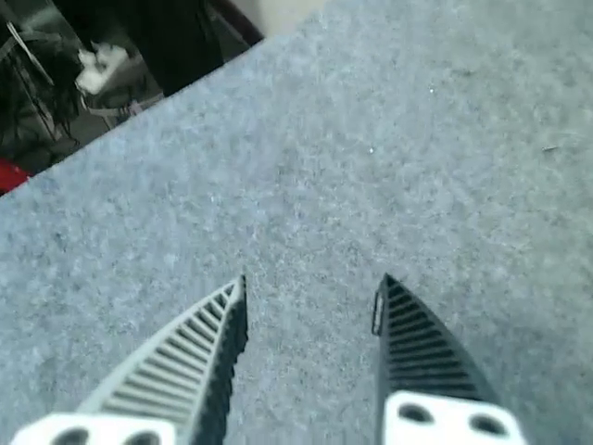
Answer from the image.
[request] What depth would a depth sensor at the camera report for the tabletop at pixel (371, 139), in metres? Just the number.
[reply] 0.275
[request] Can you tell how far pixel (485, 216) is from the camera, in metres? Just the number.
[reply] 0.248
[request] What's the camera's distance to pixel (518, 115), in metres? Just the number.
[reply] 0.270
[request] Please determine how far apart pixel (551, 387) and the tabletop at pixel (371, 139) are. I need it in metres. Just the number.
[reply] 0.172
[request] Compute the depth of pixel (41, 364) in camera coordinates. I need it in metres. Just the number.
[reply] 0.246
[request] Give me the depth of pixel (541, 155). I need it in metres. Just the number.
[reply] 0.259
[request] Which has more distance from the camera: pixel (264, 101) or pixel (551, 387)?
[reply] pixel (264, 101)
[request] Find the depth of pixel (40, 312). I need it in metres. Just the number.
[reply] 0.258
